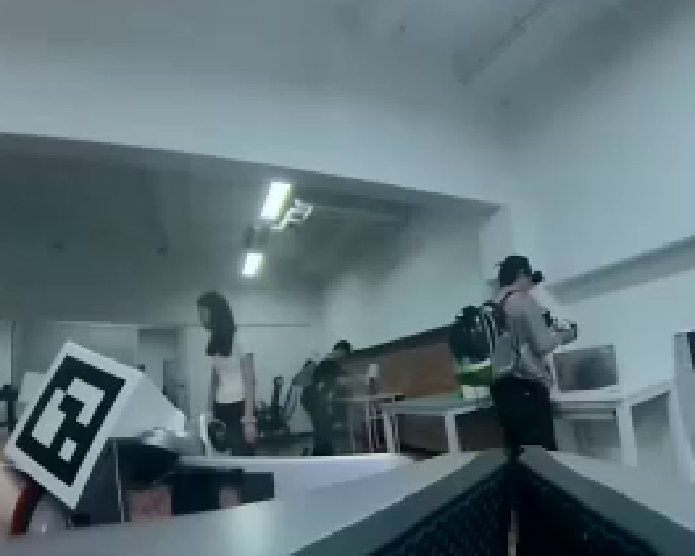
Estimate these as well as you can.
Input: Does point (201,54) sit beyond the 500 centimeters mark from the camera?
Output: No
